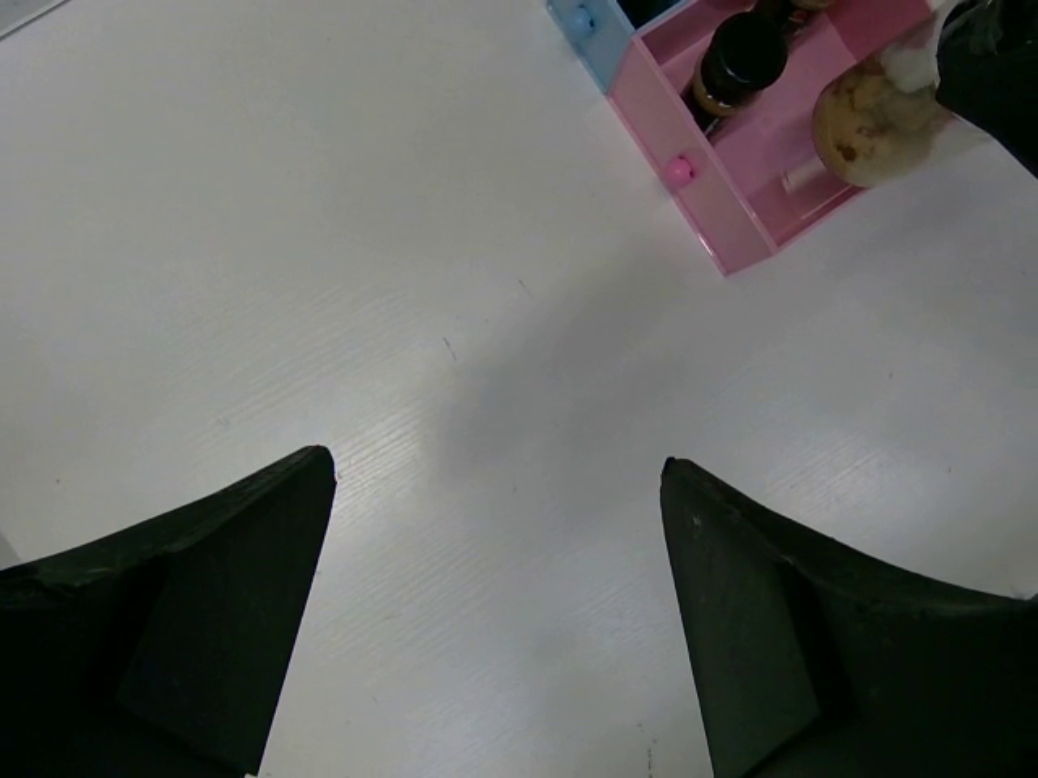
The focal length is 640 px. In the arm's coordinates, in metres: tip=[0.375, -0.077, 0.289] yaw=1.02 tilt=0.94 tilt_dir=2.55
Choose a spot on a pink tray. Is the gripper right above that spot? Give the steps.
Pink tray: pixel (733, 193)
Going straight down, the gripper lands at: (485, 441)
Gap right in the picture ≈ 0.138 m
Gap up in the picture ≈ 0.144 m
Picture right, in the arm's axes = (cos(yaw), sin(yaw)) = (cos(1.02), sin(1.02)) = (0.523, 0.852)
Picture up, in the arm's axes = (-sin(yaw), cos(yaw)) = (-0.852, 0.523)
Move = gap right × picture right + gap up × picture up = 0.138 × (0.523, 0.852) + 0.144 × (-0.852, 0.523) = (-0.051, 0.193) m
Target = tip + move = (0.375, -0.077) + (-0.051, 0.193) = (0.324, 0.116) m
Length of the move = √((-0.051)² + 0.193²) = 0.200 m
Lined up (within 0.02 m)? 0.200 ≥ 0.02, so no
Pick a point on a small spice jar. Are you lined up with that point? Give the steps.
Small spice jar: pixel (743, 60)
Going straight down, the gripper lands at: (485, 441)
Gap right in the picture ≈ 0.130 m
Gap up in the picture ≈ 0.199 m
Picture right, in the arm's axes = (cos(yaw), sin(yaw)) = (cos(1.02), sin(1.02)) = (0.523, 0.852)
Picture up, in the arm's axes = (-sin(yaw), cos(yaw)) = (-0.852, 0.523)
Move = gap right × picture right + gap up × picture up = 0.130 × (0.523, 0.852) + 0.199 × (-0.852, 0.523) = (-0.102, 0.215) m
Target = tip + move = (0.375, -0.077) + (-0.102, 0.215) = (0.273, 0.138) m
Length of the move = √((-0.102)² + 0.215²) = 0.238 m
Lined up (within 0.02 m)? 0.238 ≥ 0.02, so no
